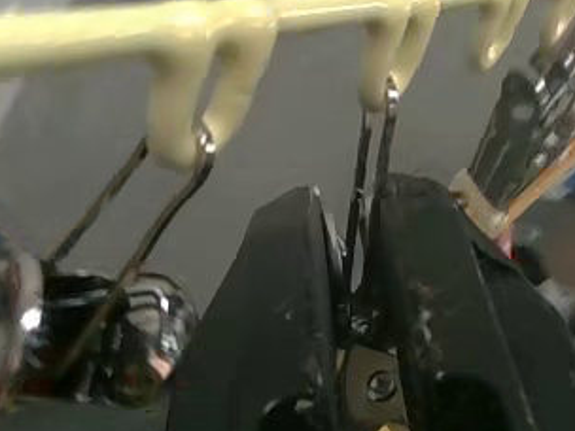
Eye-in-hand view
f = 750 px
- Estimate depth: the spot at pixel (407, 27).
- Looks like 9.5 cm.
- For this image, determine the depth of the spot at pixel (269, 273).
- The camera is 8.2 cm from the spot at pixel (269, 273).
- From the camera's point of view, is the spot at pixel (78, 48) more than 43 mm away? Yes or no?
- yes
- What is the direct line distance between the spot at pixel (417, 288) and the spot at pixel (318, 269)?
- Somewhere around 1.2 cm.
